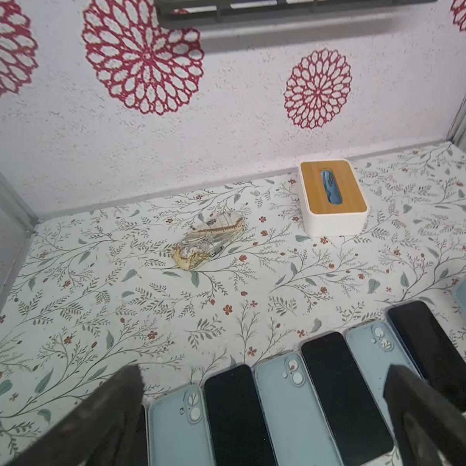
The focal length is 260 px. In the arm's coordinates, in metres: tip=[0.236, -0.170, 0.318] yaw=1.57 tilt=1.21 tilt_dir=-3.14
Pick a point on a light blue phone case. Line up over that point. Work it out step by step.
Light blue phone case: pixel (294, 418)
Spot straight below the gripper: (264, 455)
Error right in the image ~ 0.040 m
Error up in the image ~ 0.036 m
Image right, in the arm's axes = (cos(yaw), sin(yaw)) = (cos(1.57), sin(1.57)) = (0.001, 1.000)
Image up, in the arm's axes = (-sin(yaw), cos(yaw)) = (-1.000, 0.001)
Move = error right * image right + error up * image up = 0.040 * (0.001, 1.000) + 0.036 * (-1.000, 0.001) = (-0.036, 0.040) m
New position = tip + move = (0.236, -0.170) + (-0.036, 0.040) = (0.200, -0.130) m
Length of the move = sqrt((-0.036)**2 + 0.040**2) = 0.054 m
Lined up before moving (within 0.02 m)? 0.054 >= 0.02, so no
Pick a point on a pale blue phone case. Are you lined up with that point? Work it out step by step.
Pale blue phone case: pixel (375, 346)
Spot straight below the gripper: (264, 455)
Error right in the image ~ 0.172 m
Error up in the image ~ 0.121 m
Image right, in the arm's axes = (cos(yaw), sin(yaw)) = (cos(1.57), sin(1.57)) = (0.001, 1.000)
Image up, in the arm's axes = (-sin(yaw), cos(yaw)) = (-1.000, 0.001)
Move = error right * image right + error up * image up = 0.172 * (0.001, 1.000) + 0.121 * (-1.000, 0.001) = (-0.121, 0.172) m
New position = tip + move = (0.236, -0.170) + (-0.121, 0.172) = (0.115, 0.002) m
Length of the move = sqrt((-0.121)**2 + 0.172**2) = 0.210 m
Lined up (within 0.02 m)? 0.210 >= 0.02, so no
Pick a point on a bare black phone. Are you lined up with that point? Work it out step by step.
Bare black phone: pixel (359, 431)
Spot straight below the gripper: (264, 455)
Error right in the image ~ 0.122 m
Error up in the image ~ 0.021 m
Image right, in the arm's axes = (cos(yaw), sin(yaw)) = (cos(1.57), sin(1.57)) = (0.001, 1.000)
Image up, in the arm's axes = (-sin(yaw), cos(yaw)) = (-1.000, 0.001)
Move = error right * image right + error up * image up = 0.122 * (0.001, 1.000) + 0.021 * (-1.000, 0.001) = (-0.021, 0.122) m
New position = tip + move = (0.236, -0.170) + (-0.021, 0.122) = (0.215, -0.048) m
Length of the move = sqrt((-0.021)**2 + 0.122**2) = 0.124 m
Lined up (within 0.02 m)? 0.124 >= 0.02, so no
